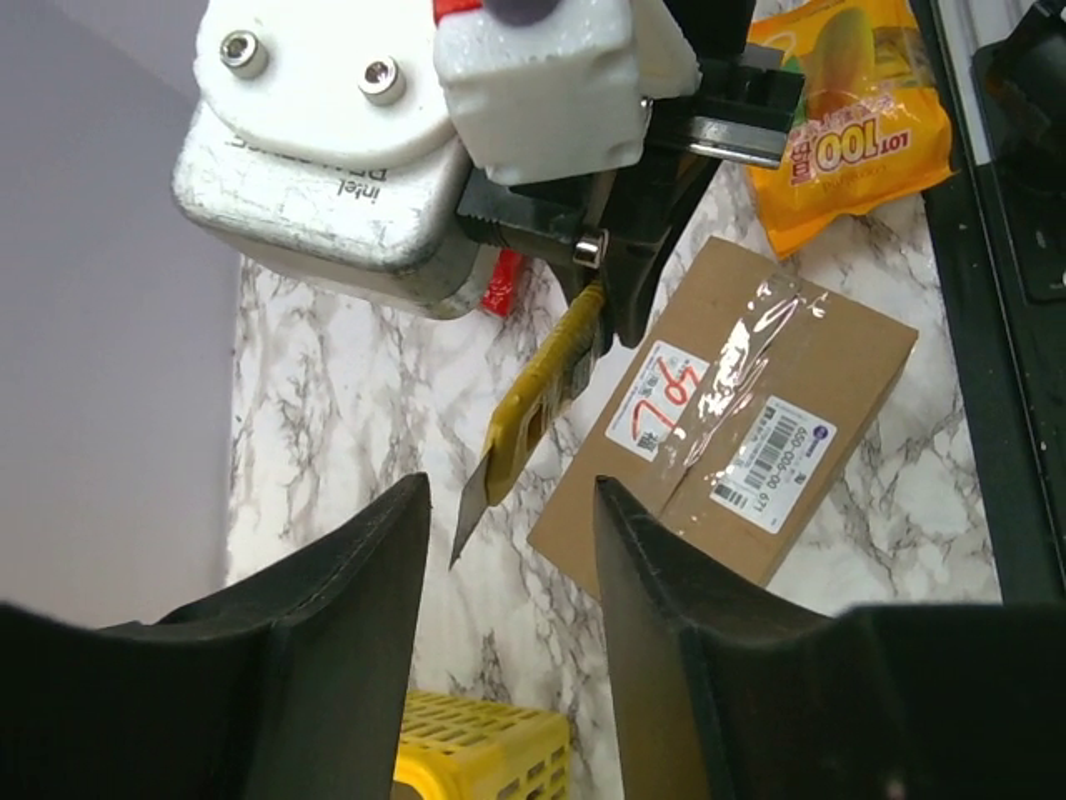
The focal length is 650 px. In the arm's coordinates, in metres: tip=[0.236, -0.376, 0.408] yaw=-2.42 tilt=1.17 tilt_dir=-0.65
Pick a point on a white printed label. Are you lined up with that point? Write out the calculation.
White printed label: at (777, 459)
Where the gripper would land if lowered vertically: (726, 544)
Error right in the image ~ 0.035 m
Error up in the image ~ 0.050 m
Image right, in the arm's axes = (cos(yaw), sin(yaw)) = (cos(-2.42), sin(-2.42)) = (-0.751, -0.661)
Image up, in the arm's axes = (-sin(yaw), cos(yaw)) = (0.661, -0.751)
Move = error right * image right + error up * image up = 0.035 * (-0.751, -0.661) + 0.050 * (0.661, -0.751) = (0.007, -0.061) m
New position = tip + move = (0.236, -0.376) + (0.007, -0.061) = (0.243, -0.437) m
Distance to move = sqrt(0.007**2 + (-0.061)**2) = 0.061 m
Lined up (within 0.02 m)? 0.061 >= 0.02, so no
